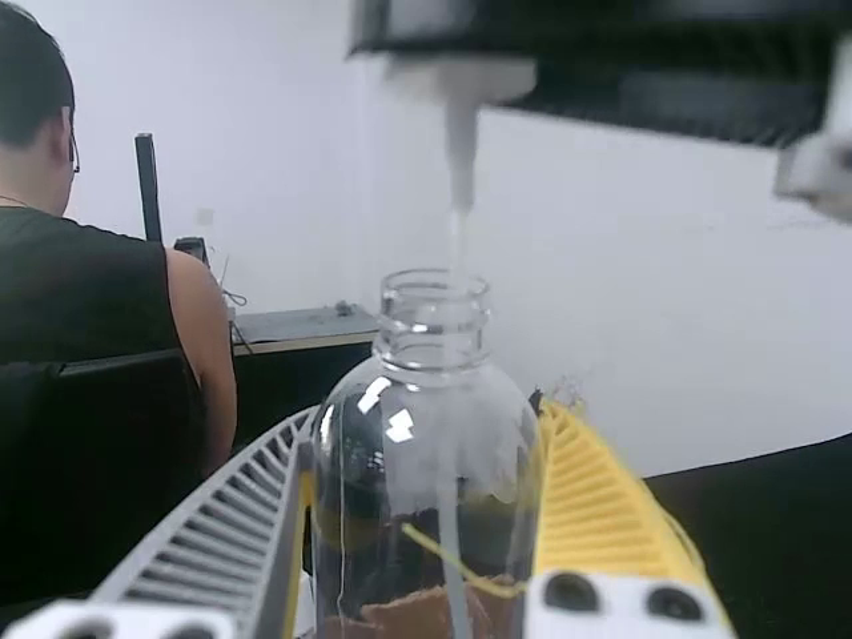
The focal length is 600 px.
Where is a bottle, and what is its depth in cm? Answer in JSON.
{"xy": [427, 453], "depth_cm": 10.8}
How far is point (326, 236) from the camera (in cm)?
179.5
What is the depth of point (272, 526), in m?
0.092
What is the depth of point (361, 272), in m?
1.925
